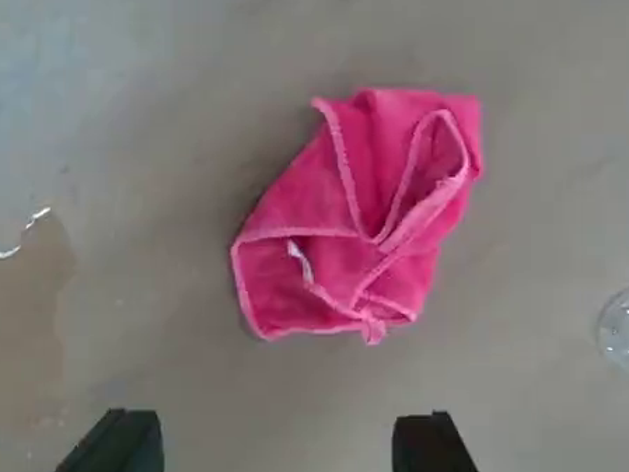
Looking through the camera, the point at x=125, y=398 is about 35.1 cm away.
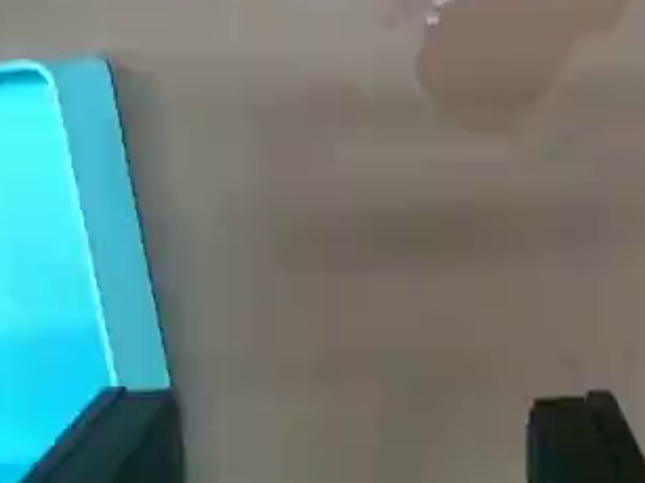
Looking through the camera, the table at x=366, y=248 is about 57.5 cm away.
